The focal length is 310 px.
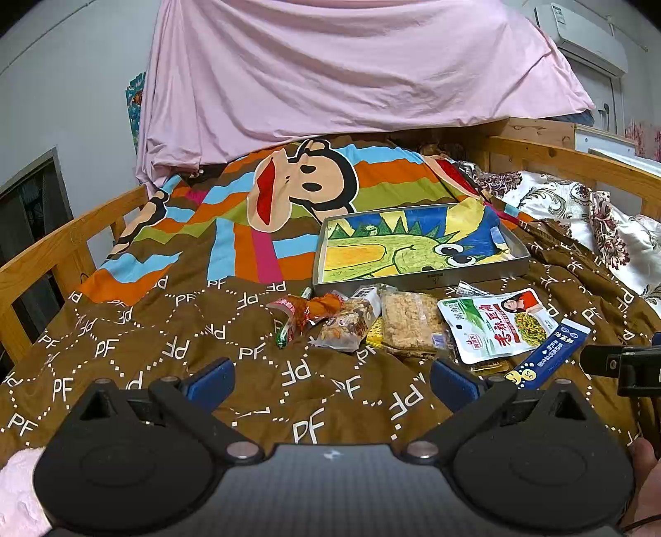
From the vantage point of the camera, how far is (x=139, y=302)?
1.233 ft

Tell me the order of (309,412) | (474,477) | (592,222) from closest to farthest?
(474,477)
(309,412)
(592,222)

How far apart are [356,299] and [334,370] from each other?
115 millimetres

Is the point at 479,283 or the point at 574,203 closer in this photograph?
the point at 479,283

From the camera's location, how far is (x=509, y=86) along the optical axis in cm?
68.1

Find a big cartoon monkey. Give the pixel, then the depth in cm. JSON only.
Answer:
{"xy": [297, 182], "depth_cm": 73.7}

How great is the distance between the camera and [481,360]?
0.977ft

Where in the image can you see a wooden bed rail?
(62, 244)

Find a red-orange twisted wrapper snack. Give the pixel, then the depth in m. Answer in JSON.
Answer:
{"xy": [306, 308], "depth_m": 0.401}

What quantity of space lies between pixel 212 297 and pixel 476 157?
3.186ft

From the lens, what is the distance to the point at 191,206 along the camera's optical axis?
0.786m

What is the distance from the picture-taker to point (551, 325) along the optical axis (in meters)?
0.324

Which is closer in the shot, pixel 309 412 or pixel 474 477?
pixel 474 477

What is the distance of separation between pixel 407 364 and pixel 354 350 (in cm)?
6.1

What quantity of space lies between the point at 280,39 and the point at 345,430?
1085mm

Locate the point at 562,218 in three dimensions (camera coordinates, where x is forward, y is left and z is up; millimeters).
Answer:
(506, -483, 146)

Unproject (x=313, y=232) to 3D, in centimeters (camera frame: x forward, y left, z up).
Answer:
(63.7, 4.2, 11.6)

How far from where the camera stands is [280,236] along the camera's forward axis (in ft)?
2.043

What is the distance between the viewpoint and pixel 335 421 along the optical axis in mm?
227

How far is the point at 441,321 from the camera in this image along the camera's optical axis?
357 mm
